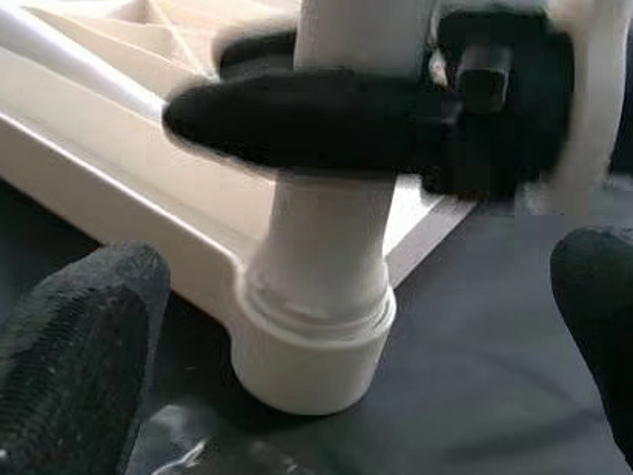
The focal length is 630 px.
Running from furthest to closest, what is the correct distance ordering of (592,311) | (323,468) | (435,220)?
(435,220)
(323,468)
(592,311)

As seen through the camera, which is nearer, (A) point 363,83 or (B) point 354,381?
(A) point 363,83

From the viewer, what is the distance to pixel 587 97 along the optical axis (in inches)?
6.30

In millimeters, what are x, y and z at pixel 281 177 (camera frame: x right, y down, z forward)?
(-11, -20, 206)

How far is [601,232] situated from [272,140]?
4.08 inches

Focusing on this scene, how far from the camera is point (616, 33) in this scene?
15.5cm

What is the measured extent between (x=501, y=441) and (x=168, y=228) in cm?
15.1

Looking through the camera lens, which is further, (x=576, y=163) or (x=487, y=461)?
(x=487, y=461)

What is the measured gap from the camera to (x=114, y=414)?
7.7cm

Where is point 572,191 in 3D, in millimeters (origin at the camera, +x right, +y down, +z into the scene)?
(72, -13, 175)

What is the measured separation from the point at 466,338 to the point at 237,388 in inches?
4.19

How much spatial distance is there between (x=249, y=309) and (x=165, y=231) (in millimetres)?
56

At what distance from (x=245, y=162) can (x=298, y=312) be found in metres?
0.058

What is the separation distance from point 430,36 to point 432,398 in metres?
0.141

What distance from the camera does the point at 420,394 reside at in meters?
0.251

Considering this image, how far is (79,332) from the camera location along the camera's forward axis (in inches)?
2.77

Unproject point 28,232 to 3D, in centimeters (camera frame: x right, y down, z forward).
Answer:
(-13.2, -0.2, 28.9)

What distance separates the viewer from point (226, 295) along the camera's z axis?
24.6cm

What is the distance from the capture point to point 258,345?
0.740ft

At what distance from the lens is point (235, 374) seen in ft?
0.803

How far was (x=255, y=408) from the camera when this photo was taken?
233 millimetres

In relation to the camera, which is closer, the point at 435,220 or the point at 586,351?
the point at 586,351

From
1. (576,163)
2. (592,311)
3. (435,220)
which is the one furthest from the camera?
(435,220)
